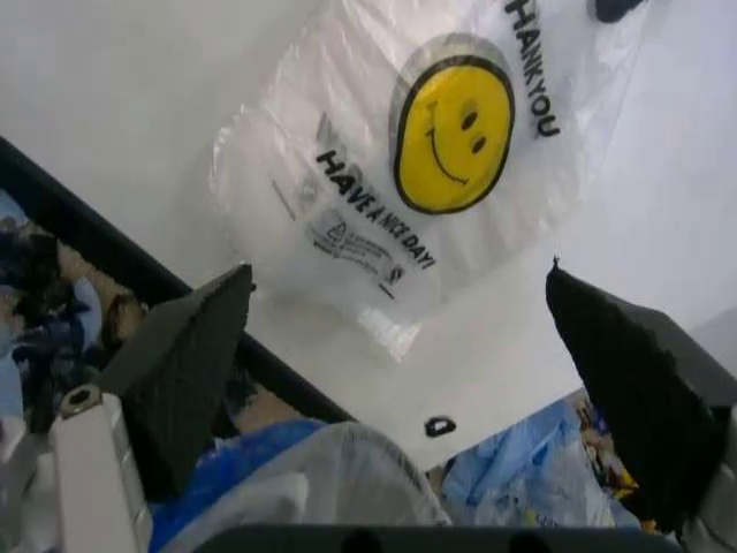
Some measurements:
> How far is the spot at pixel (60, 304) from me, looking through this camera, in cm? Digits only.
36.9
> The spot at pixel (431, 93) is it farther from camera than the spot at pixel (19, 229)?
Nope
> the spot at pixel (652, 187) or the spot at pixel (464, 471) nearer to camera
spot at pixel (652, 187)
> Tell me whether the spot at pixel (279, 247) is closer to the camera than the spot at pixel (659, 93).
Yep
